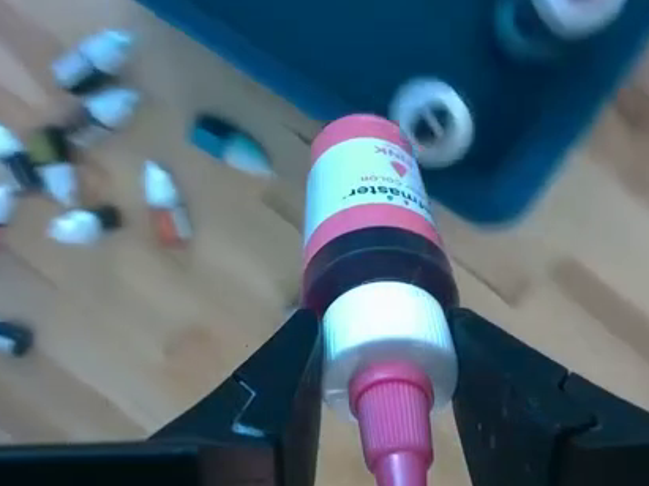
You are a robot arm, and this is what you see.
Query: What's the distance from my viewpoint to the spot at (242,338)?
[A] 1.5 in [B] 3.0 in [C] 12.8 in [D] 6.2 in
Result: [C] 12.8 in
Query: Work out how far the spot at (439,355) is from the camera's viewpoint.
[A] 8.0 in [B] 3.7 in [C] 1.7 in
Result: [B] 3.7 in
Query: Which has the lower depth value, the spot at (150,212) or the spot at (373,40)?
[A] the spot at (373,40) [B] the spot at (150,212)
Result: [A] the spot at (373,40)
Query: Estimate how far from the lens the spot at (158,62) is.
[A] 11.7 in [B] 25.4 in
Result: [A] 11.7 in
